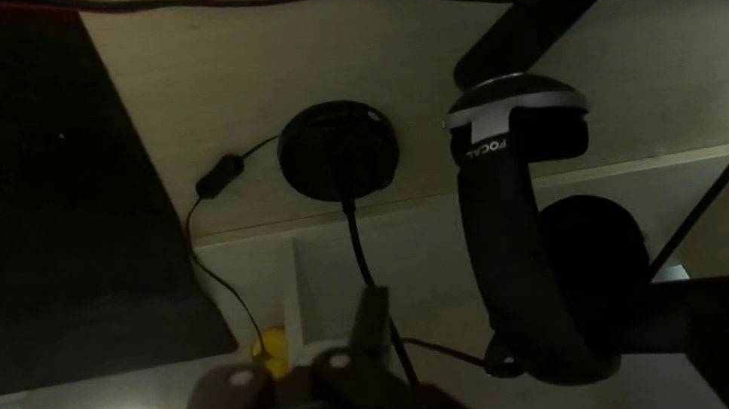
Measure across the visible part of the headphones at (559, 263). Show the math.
Real span: about 19.9 cm
Edges: (526, 74), (580, 383)
Span in the image = sqrt((580 - 526)^2 + (383 - 74)^2) = 314 px
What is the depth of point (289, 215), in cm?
61.6
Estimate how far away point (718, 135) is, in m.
0.679
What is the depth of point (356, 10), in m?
0.448
